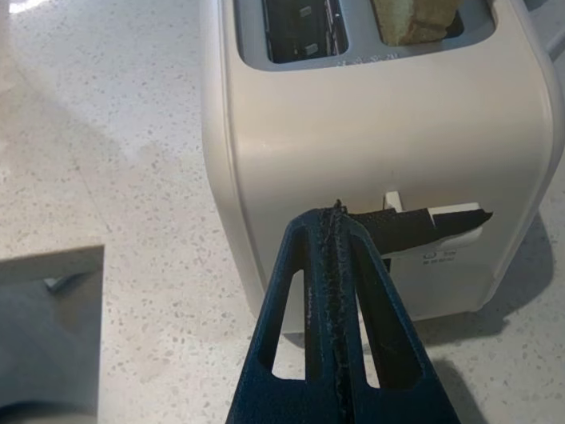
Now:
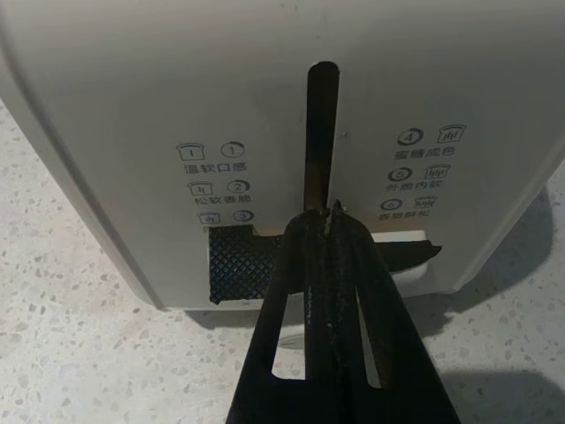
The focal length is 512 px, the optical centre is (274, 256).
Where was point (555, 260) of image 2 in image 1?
[556, 284]
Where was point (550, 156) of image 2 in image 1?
[515, 224]
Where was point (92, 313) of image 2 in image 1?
[218, 341]
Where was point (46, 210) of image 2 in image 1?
[177, 269]
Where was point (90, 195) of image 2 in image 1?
[262, 261]
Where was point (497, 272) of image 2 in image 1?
[512, 295]
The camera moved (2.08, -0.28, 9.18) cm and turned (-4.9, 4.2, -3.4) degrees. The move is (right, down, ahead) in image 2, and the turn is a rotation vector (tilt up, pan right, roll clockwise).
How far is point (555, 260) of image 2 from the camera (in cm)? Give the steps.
Same point in image 1: (556, 284)
Lens distortion: small
Without the rotation = (556, 284) rotated by (4.9, -4.2, 3.4) degrees = (508, 255)
Parallax in x = 508 − 555 = -47 px
Pixels from centre = 508 − 274 = 234 px
Depth = (focal length × move right − pixels from centre × move ahead) / parallax = (512 × 2.08 − 234 × 9.18) / (-47) = (1064.96 − 2148.12) / (-47) = -1083.16 / (-47) = 23.0 cm
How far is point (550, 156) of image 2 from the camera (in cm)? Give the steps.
Same point in image 1: (515, 224)
Lens distortion: small
Without the rotation = (515, 224) rotated by (4.9, -4.2, 3.4) degrees = (475, 194)
Parallax in x = 475 − 550 = -75 px
Pixels from centre = 475 − 274 = 201 px
Depth = (focal length × move right − pixels from centre × move ahead) / parallax = (512 × 2.08 − 201 × 9.18) / (-75) = (1064.96 − 1845.18) / (-75) = -780.22 / (-75) = 10.4 cm
